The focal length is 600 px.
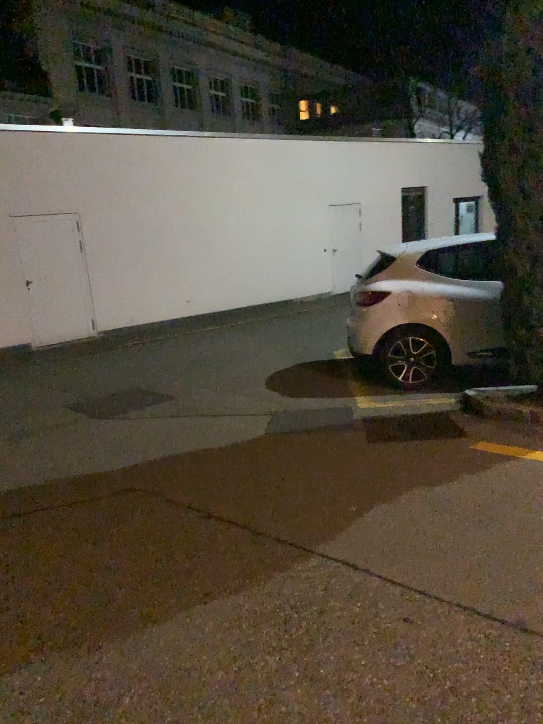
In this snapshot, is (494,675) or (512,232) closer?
(494,675)

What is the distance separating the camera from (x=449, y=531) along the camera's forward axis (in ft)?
9.45

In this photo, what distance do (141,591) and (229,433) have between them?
2037 mm

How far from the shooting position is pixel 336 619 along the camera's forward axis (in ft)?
7.62

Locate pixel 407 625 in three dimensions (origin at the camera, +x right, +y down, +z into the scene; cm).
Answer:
(51, 101, 224)

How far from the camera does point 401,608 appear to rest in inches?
92.4

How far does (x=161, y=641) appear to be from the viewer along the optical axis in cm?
230

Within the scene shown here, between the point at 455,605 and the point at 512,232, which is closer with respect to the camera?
the point at 455,605

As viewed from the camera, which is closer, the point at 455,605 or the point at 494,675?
the point at 494,675

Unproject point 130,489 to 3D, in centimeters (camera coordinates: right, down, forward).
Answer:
(-88, 85, 378)

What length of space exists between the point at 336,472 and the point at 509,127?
8.42 feet

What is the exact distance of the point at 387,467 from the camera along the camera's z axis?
3.75 meters

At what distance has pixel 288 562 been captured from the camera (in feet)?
9.06

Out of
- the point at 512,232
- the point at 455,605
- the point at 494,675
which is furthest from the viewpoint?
the point at 512,232

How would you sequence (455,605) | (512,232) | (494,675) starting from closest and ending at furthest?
(494,675) < (455,605) < (512,232)

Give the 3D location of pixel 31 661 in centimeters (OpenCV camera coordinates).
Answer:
(-90, 116, 226)

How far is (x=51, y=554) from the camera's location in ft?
9.98

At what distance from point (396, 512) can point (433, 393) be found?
1935 mm

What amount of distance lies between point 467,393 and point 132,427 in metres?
2.69

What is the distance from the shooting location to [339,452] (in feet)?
13.3

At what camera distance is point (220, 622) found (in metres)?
2.38

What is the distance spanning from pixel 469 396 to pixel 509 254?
114 centimetres

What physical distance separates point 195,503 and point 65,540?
727mm
